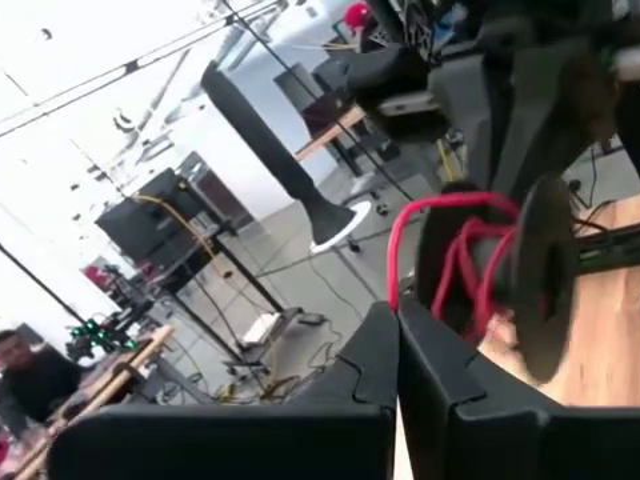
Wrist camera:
Along the viewing direction, how far away is the spool @ (515,267), in cm? Return JSON.
Answer: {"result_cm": 12}
Pixel (94,132) vs pixel (162,286), which is nearer the lens? Return JSON.
Answer: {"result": "pixel (162,286)"}
Depth to pixel (288,134), please. Measure in cm. Return JSON.
Answer: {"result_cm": 419}
What's the depth of pixel (52,56) in this frame, in cm? Return JSON.
Answer: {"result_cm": 359}
Which one's further back, pixel (259,300) or pixel (271,364)? Return JSON.
Answer: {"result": "pixel (259,300)"}
distance camera pixel (344,331)
Measure in cm. Return JSON.
Answer: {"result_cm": 285}
Estimate the true distance between the spool @ (515,267) and pixel (271,364). Measure in cm. Return JSON.
Answer: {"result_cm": 323}
